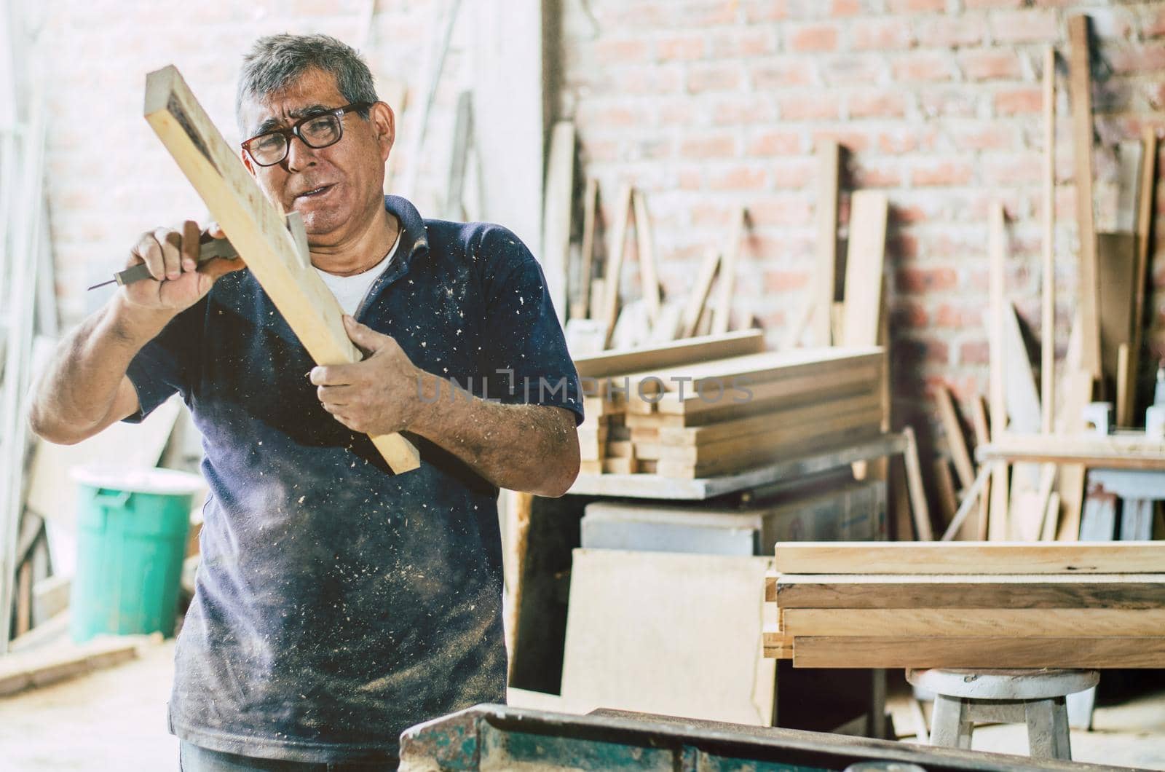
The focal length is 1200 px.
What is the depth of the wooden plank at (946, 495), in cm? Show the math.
Edges: (937, 457), (949, 524)
True size ≈ 25.5 cm
Size in pixels = √((949 - 937)² + (524 - 457)²) = 68 px
Distance = focal length · true size / size in pixels = 1200 · 25.5 / 68 = 450.0 cm
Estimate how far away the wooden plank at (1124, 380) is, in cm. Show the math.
Edges: (1126, 342), (1123, 428)
True size ≈ 28.9 cm
Size in pixels = √((1126 - 1123)² + (428 - 342)²) = 86 px
Distance = focal length · true size / size in pixels = 1200 · 28.9 / 86 = 403.3 cm
